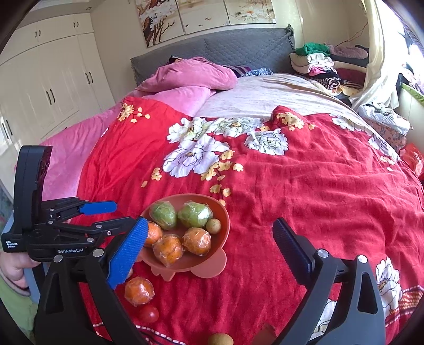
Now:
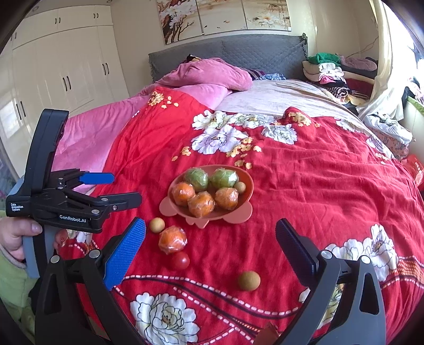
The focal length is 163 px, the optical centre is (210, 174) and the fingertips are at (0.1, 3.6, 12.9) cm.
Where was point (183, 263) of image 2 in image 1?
[151, 317]
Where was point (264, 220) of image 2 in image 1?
[241, 273]
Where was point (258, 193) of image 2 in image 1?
[237, 232]
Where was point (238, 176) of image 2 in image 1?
[212, 210]
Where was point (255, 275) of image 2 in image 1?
[227, 337]
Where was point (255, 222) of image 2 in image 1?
[230, 274]
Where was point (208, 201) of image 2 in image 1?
[174, 248]
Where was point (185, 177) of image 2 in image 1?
[149, 214]
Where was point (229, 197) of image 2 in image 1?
[197, 243]
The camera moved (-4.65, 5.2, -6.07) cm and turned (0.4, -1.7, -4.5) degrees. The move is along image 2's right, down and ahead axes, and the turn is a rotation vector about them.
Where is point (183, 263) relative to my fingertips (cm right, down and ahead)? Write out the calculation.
Match in image 1: (151, 317)
Lens distortion: too large to triangulate
Estimated depth ≈ 19.3 cm
Right of the camera ≈ -3.6 cm
Down from the camera ≈ 11.8 cm
Offset = (right, down, depth) - fingertips = (-3.6, 11.8, 19.3) - (0.1, 3.6, 12.9) = (-3.7, 8.2, 6.4) cm
Between the fingers? no
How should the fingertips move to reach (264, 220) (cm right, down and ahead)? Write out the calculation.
Match in image 1: (241, 273)
Lens distortion: too large to triangulate
Estimated depth ≈ 22.2 cm
Right of the camera ≈ 7.9 cm
Down from the camera ≈ 6.6 cm
Offset = (right, down, depth) - fingertips = (7.9, 6.6, 22.2) - (0.1, 3.6, 12.9) = (7.8, 3.0, 9.3) cm
Between the fingers? no
